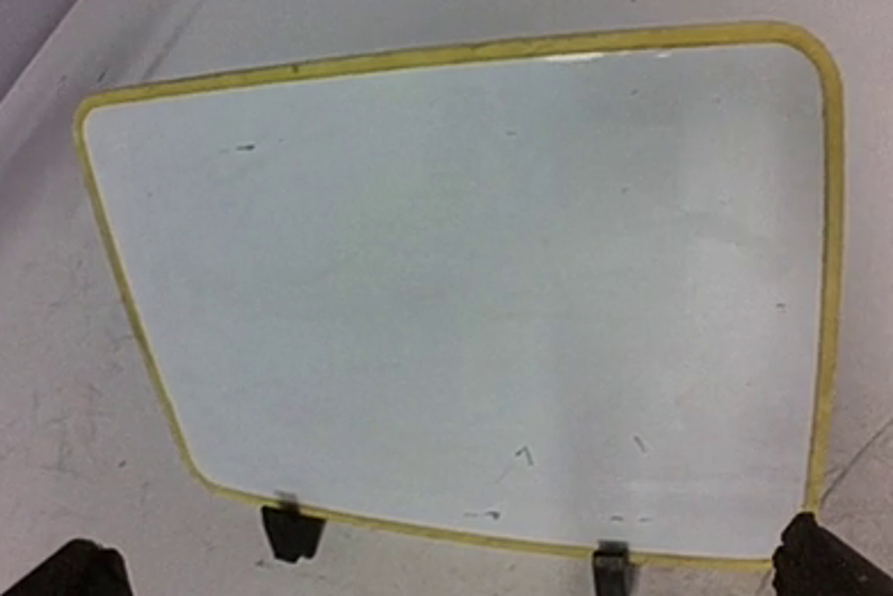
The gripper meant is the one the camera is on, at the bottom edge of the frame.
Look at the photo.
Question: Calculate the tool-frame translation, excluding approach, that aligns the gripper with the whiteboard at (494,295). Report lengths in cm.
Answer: Shift 1.6 cm to the right and 6.6 cm down.

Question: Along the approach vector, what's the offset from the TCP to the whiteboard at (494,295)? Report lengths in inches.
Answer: 6.7 in along the approach axis.

